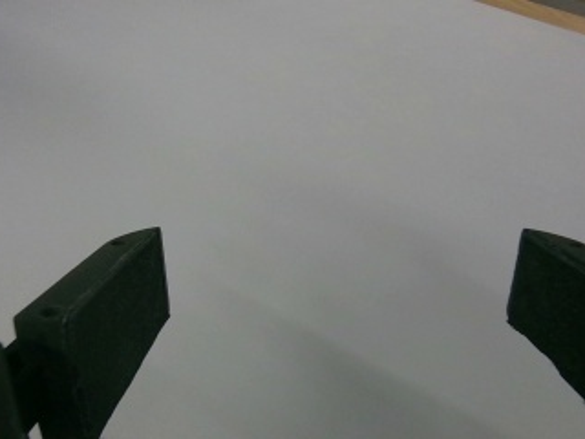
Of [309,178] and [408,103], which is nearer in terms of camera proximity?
[309,178]

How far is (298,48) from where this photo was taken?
0.274 metres

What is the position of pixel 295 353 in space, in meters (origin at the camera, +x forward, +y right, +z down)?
(0.145, 0.001, 0.049)

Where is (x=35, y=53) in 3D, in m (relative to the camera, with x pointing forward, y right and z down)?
(0.244, -0.156, -0.101)

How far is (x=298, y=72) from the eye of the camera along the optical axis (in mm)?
256

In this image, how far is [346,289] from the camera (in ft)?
0.533

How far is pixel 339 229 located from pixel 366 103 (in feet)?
0.328

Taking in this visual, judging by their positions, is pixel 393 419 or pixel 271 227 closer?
pixel 393 419

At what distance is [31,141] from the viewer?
198 mm

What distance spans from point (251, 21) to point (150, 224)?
0.627 feet

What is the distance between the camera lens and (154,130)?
211 mm

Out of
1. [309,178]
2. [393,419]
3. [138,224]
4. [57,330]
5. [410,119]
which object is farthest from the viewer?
[410,119]

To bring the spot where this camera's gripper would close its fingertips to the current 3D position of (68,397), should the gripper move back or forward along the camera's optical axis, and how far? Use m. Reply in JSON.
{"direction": "back", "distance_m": 0.051}

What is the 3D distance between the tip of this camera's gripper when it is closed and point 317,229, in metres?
0.068

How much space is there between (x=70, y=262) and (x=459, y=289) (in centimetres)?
16.0

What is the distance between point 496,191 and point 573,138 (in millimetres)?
83

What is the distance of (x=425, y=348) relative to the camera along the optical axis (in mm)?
150

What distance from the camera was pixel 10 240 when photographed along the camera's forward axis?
164mm

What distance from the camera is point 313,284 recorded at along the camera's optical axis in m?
0.163

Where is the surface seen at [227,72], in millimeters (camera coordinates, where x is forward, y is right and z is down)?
(249, -40, -92)

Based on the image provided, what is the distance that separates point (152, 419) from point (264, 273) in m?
0.064

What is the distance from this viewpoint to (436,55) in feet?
0.936

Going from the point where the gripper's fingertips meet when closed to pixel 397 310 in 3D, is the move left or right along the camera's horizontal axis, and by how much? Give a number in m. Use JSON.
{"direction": "right", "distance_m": 0.030}

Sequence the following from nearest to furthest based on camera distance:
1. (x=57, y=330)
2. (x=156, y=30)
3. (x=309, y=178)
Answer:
(x=57, y=330), (x=309, y=178), (x=156, y=30)

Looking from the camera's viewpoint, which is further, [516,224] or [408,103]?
[408,103]

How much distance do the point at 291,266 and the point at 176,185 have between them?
0.069m

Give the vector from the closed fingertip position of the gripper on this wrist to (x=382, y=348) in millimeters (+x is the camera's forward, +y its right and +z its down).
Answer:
(36, 22, 42)
